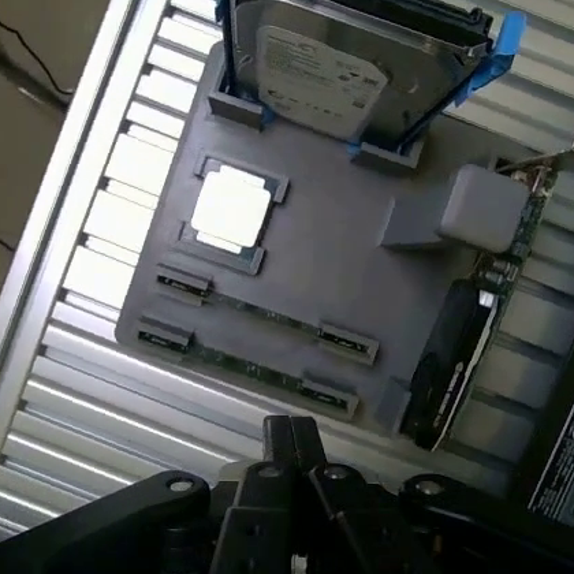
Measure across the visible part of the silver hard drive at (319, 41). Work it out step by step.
Physical span ≈ 9.9 cm
Edge pixels: (231, 10), (456, 91)
Span in the image = √((456 − 231)² + (91 − 10)²) = 239 px
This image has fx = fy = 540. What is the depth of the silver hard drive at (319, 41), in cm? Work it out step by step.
Distance from the camera = focal length × physical span / span in the image = 540 × 9.9 / 239 = 22.4 cm
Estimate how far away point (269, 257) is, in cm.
34.6
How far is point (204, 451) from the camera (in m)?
0.36
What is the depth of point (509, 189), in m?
0.20
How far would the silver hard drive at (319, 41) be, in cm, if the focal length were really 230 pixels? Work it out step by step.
Distance from the camera = focal length × physical span / span in the image = 230 × 9.9 / 239 = 9.5 cm
